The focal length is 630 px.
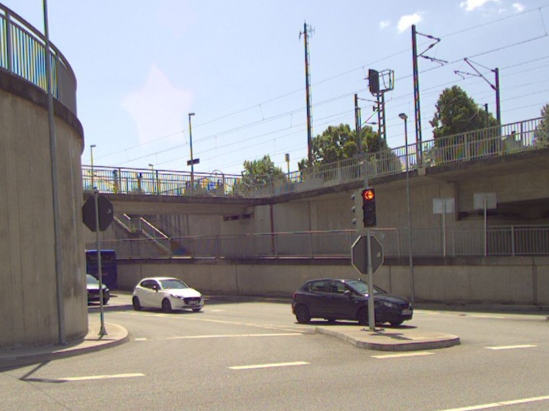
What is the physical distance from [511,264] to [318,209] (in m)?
12.0

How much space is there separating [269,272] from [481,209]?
11.3 m

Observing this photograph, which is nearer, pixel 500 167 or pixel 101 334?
pixel 101 334

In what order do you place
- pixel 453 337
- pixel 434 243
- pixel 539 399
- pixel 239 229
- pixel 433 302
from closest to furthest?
1. pixel 539 399
2. pixel 453 337
3. pixel 433 302
4. pixel 434 243
5. pixel 239 229

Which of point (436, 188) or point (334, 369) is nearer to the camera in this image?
point (334, 369)

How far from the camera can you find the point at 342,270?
31.4 meters

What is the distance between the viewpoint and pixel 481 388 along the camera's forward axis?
8.13 m

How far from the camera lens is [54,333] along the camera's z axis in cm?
1280

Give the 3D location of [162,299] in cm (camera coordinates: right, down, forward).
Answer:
(-479, 382, 2620)

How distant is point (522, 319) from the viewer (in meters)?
19.8

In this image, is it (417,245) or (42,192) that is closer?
(42,192)

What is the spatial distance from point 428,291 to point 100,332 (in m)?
18.3

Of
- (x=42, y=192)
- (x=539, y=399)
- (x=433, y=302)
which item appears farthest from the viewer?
(x=433, y=302)

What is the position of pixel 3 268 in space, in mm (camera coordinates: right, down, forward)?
(-5069, 1118, 11220)

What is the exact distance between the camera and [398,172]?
3108 cm

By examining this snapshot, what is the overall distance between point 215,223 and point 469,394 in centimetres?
3633

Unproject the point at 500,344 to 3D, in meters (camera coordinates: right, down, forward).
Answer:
(4.47, 2.69, 12.96)

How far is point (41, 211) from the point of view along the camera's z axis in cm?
1280

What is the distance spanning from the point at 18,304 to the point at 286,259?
74.3ft

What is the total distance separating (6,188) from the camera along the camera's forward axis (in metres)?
11.5

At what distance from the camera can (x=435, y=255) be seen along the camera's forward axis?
2907 cm

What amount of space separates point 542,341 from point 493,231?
19050 mm

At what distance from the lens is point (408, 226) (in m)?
33.2
